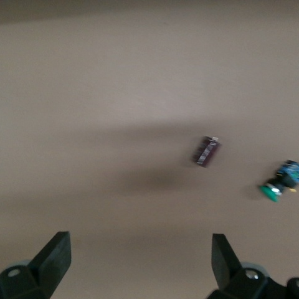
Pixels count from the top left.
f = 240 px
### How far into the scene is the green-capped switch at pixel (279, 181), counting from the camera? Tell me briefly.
Maybe 0.428 m.

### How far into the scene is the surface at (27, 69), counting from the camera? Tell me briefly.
Maybe 0.441 m.

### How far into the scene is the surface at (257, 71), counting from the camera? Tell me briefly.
Maybe 0.419 m.

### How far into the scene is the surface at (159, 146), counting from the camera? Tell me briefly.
Maybe 0.449 m.

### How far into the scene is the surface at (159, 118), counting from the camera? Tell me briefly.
Maybe 0.441 m.

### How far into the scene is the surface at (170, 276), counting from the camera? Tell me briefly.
Maybe 0.492 m.

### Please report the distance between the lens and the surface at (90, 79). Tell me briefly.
It's 0.437 m away.

